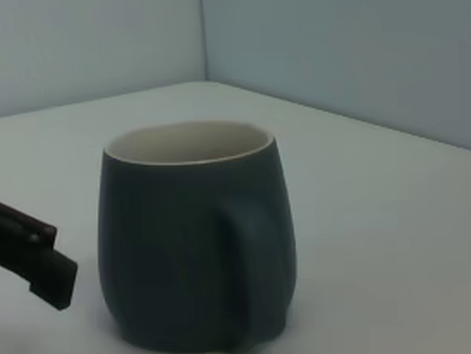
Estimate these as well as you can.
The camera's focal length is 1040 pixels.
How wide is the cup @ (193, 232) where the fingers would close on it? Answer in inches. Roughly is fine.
Roughly 3 in.
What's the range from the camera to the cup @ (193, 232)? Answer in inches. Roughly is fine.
Roughly 17 in from the viewpoint.
